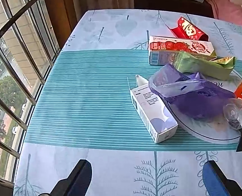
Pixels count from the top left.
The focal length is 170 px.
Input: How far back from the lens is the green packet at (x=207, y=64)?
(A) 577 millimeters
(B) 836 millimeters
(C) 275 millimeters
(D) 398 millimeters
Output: C
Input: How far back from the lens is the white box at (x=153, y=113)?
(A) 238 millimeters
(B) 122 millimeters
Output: A
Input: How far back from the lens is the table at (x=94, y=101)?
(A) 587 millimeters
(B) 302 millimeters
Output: B
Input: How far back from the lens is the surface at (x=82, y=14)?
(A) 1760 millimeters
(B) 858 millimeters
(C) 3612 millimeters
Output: B
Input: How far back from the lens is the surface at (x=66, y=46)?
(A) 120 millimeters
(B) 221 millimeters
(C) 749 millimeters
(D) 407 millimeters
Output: D
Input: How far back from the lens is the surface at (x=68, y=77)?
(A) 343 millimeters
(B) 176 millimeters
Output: A
